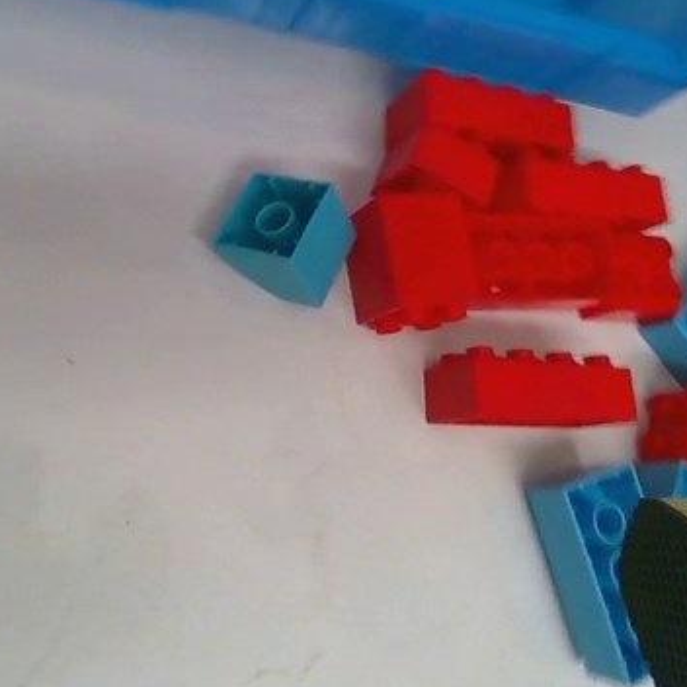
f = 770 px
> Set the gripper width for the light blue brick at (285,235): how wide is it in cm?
I'd estimate 4.1cm.
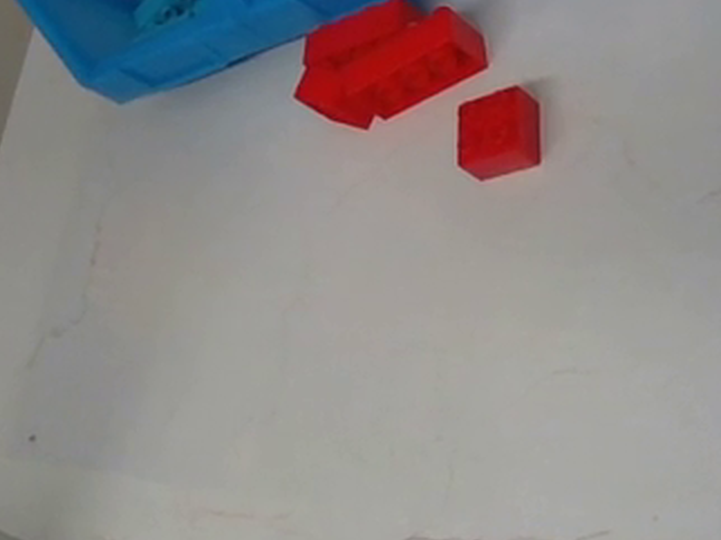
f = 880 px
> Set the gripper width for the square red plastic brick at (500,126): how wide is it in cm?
I'd estimate 3.5cm.
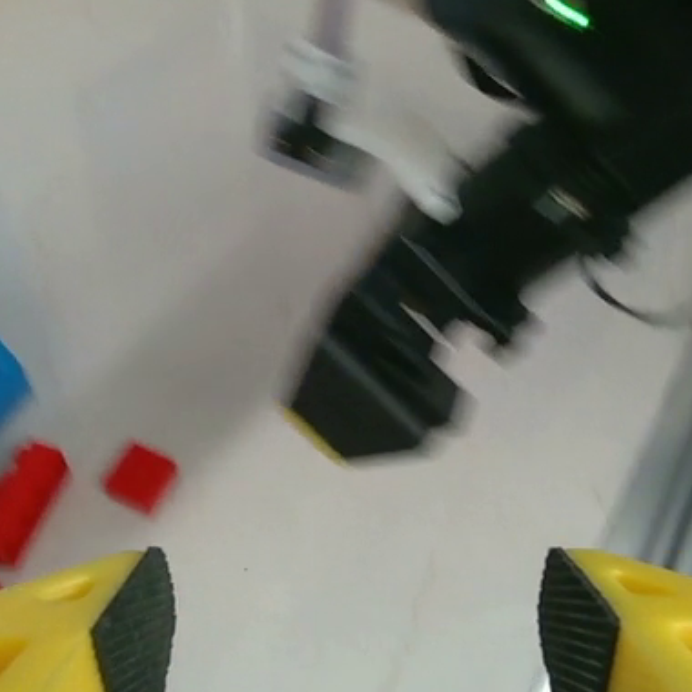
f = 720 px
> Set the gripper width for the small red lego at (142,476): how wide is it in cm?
I'd estimate 3.4cm.
